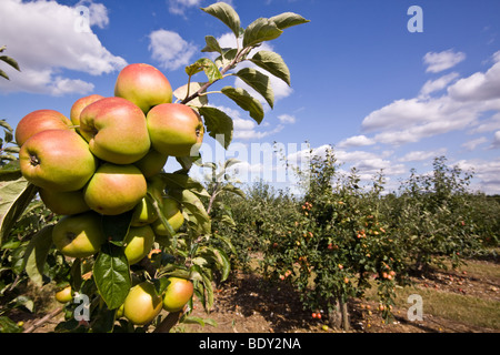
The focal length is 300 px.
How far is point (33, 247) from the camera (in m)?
0.327
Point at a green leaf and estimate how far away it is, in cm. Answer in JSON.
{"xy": [112, 275], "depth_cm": 30.2}
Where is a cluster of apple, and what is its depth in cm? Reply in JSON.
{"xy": [109, 161], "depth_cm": 28.4}
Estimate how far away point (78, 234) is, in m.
0.296
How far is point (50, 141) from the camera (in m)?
0.261
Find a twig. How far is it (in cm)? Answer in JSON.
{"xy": [43, 320], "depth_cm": 53.6}
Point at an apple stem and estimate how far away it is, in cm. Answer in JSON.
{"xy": [222, 72], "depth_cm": 36.0}
